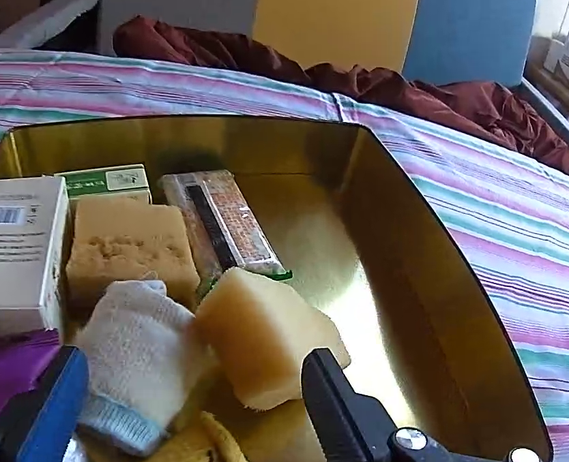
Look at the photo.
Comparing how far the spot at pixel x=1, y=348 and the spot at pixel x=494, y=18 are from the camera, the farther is the spot at pixel x=494, y=18.
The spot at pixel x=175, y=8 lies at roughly 857 millimetres from the camera.
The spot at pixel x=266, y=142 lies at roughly 314 millimetres from the camera.
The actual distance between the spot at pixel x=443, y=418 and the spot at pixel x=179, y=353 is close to 160 millimetres.
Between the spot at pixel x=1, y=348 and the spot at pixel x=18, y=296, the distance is 24 millimetres.
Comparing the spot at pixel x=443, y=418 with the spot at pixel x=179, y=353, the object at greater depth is the spot at pixel x=443, y=418.
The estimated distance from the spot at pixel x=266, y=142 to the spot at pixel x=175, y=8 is 742 millimetres.
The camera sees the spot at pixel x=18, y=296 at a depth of 146 millimetres.
